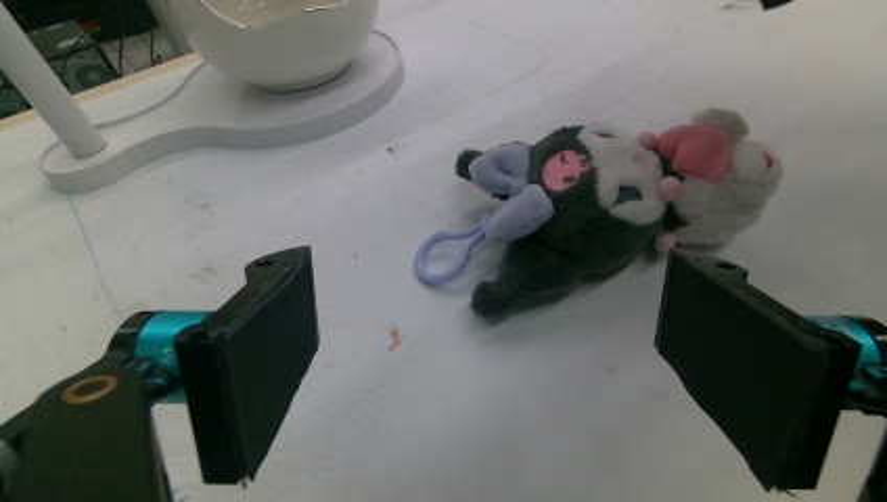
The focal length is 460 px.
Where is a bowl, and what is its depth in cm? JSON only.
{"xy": [285, 44], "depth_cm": 27.4}
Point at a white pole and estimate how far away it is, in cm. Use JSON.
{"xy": [26, 67], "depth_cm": 25.1}
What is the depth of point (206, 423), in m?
0.069
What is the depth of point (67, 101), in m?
0.272
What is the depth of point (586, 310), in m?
0.194
